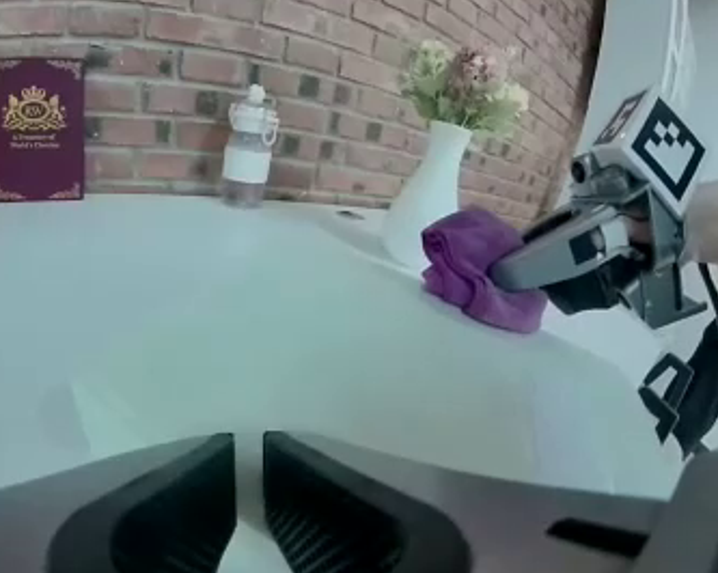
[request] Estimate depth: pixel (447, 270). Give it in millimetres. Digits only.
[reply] 271
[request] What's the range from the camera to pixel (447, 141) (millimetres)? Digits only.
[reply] 433
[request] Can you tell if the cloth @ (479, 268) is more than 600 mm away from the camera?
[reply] No
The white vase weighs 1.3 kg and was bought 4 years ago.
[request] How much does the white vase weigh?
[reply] 1.3 kg
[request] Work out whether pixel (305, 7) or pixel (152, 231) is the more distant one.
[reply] pixel (305, 7)
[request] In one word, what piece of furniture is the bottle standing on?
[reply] Table
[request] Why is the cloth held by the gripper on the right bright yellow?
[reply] It's purple, not yellow.
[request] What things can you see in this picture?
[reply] A maroon book or box, a bottle, a vase of flowers, a cloth, grippers, a table and a brick wall.
